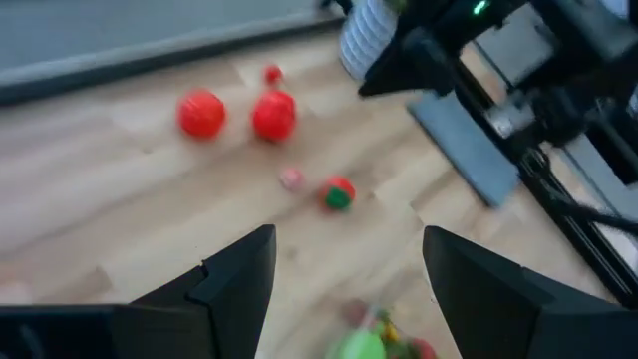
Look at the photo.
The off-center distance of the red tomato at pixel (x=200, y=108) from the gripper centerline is six inches left.
